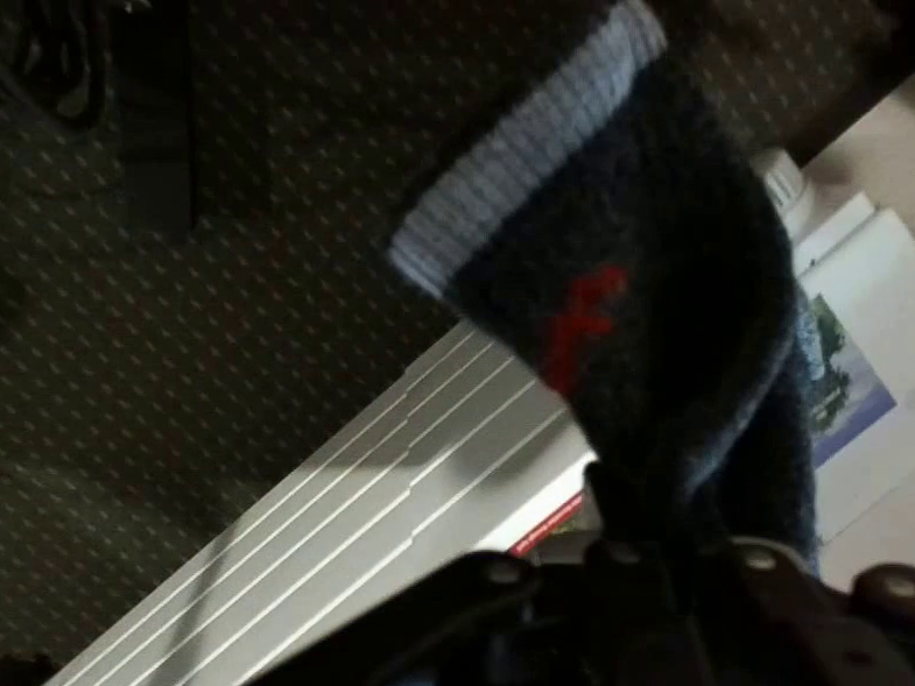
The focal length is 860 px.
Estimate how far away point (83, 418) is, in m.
1.053
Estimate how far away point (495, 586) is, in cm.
11.6
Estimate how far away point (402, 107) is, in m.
0.958
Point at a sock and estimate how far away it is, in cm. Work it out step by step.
Position in the image: (593, 234)
Endpoints: (503, 117), (809, 458)
Size in pixels = √((809 − 503)² + (458 − 117)²) = 458 px
Actual size ≈ 8.4 cm
Depth = focal length × actual size ÷ size in pixels = 860 × 8.4 ÷ 458 = 15.8 cm
